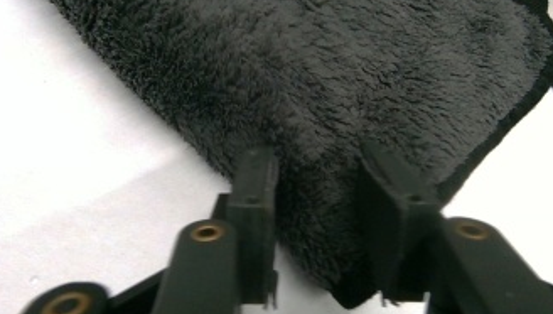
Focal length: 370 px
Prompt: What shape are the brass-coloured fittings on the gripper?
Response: Round, like rings.

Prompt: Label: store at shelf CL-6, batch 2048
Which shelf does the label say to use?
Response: Shelf CL-6

Prompt: i need the depth for point (344, 27)
Answer in metres. Round it. Digits only.
Response: 0.13

Prompt: From the camera, how far is point (294, 125), in metres? Round it. Digits only.
Response: 0.10

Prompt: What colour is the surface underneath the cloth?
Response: The surface under the cloth is white.

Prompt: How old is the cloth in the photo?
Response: The photo can't show how old the cloth is.

Prompt: Which object, the towel located at (302, 53) or point (248, 227), has more distance to the camera?
Response: towel located at (302, 53)

